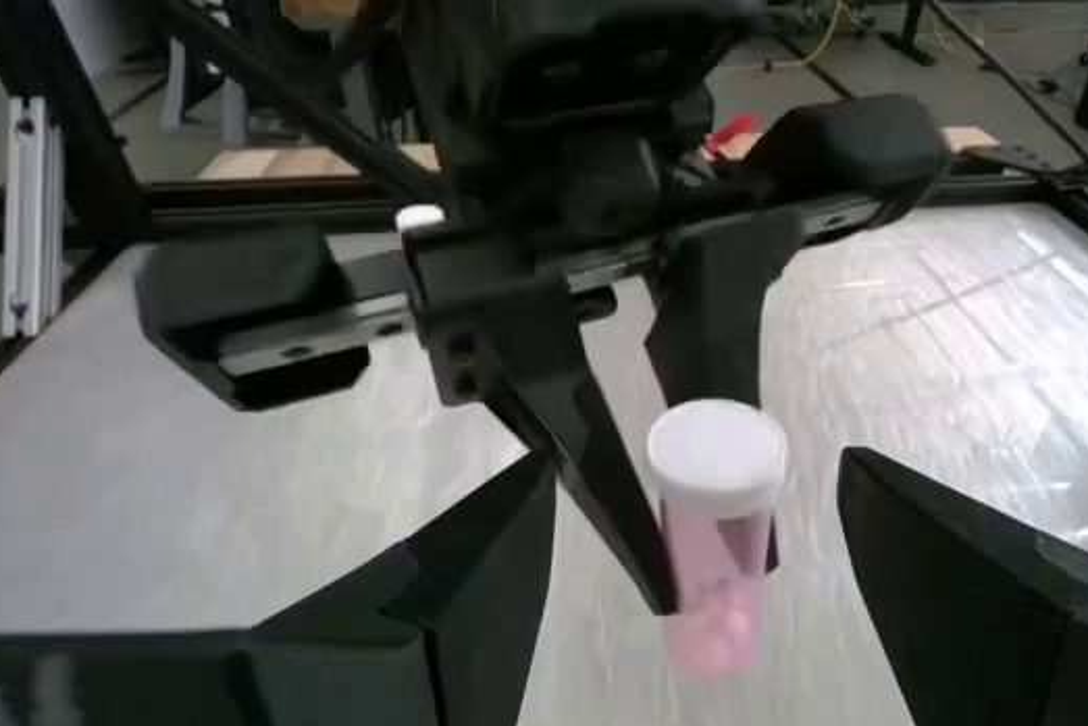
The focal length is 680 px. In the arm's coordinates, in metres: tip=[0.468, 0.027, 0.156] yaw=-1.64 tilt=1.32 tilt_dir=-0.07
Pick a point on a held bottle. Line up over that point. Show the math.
Held bottle: at (712, 529)
Spot straight below the gripper: (711, 513)
Gap right in the image ≈ 0.002 m
Gap up in the image ≈ 0.006 m, after correcting for the viewing angle (in raw pixels, the point is below the landing spot)
Image right, in the arm's axes = (cos(yaw), sin(yaw)) = (cos(-1.64), sin(-1.64)) = (-0.069, -0.998)
Image up, in the arm's axes = (-sin(yaw), cos(yaw)) = (0.998, -0.069)
Move = gap right × image right + gap up × image up = 0.002 × (-0.069, -0.998) + 0.006 × (0.998, -0.069) = (0.006, -0.002) m
Goal = tip + move = (0.468, 0.027) + (0.006, -0.002) = (0.474, 0.025) m
Distance to move = √(0.006² + (-0.002)²) = 0.006 m
Already lined up (within 0.02 m)? 0.006 < 0.02, so yes
